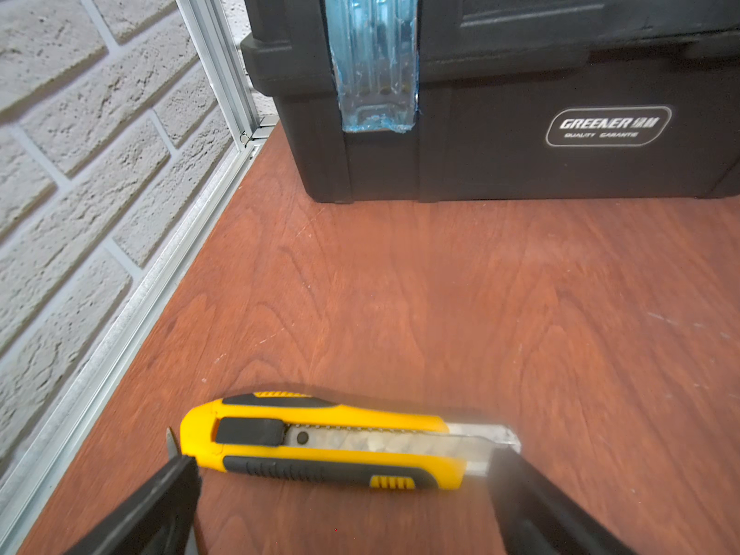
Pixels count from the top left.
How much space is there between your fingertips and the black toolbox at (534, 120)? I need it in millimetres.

Looks like 199 millimetres.

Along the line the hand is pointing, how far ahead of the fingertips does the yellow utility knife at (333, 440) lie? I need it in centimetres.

The yellow utility knife at (333, 440) is 3.3 centimetres ahead.

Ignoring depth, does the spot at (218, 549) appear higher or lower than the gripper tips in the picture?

The spot at (218, 549) is lower in the picture.

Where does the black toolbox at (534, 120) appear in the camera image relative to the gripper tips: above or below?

In the camera image, the black toolbox at (534, 120) is above the gripper tips.

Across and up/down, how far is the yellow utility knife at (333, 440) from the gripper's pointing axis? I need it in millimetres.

The in-plane displacement from the gripper axis to the yellow utility knife at (333, 440) amounts to 7 millimetres to the left and 36 millimetres down.

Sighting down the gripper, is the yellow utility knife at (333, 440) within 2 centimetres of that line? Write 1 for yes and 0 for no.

0

